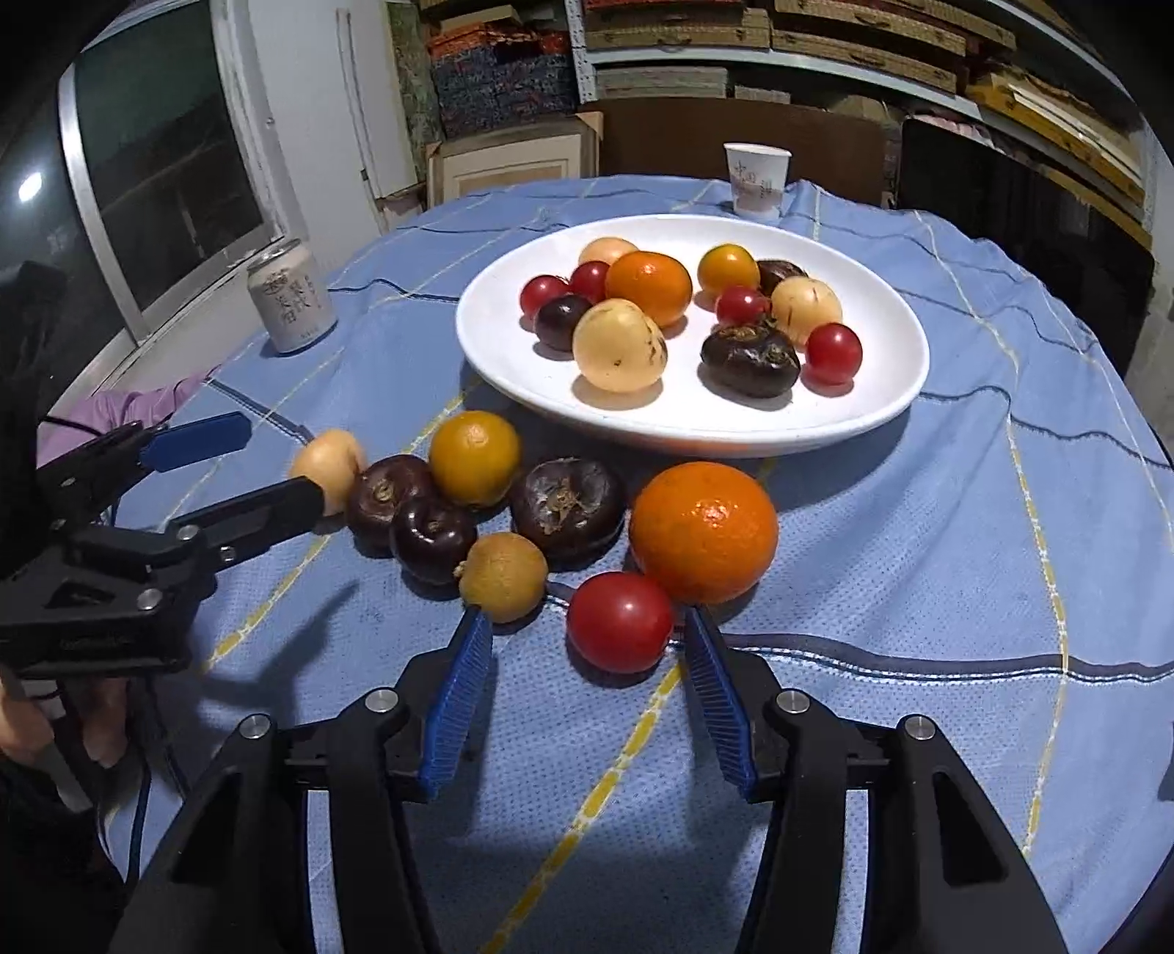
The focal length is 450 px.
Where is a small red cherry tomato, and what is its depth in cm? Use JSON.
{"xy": [621, 621], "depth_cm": 11.8}
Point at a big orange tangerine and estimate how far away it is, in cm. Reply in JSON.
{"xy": [703, 530], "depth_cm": 12.1}
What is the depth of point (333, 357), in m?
0.294
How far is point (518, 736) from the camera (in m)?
0.120
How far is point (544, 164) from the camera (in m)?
1.106
